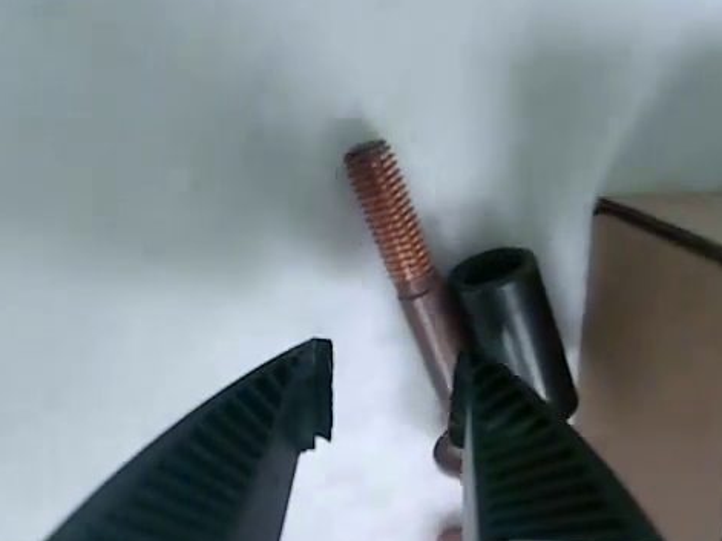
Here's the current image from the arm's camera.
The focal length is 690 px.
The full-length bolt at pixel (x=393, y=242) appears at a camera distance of 14.7 cm.
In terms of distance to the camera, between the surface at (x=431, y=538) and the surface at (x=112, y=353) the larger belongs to the surface at (x=431, y=538).
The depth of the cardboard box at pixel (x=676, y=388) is 14.2 cm.
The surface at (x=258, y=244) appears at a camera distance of 14.9 cm.
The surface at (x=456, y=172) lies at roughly 15.1 cm from the camera.
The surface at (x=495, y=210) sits 15.5 cm from the camera.
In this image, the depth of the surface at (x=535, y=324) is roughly 15.1 cm.
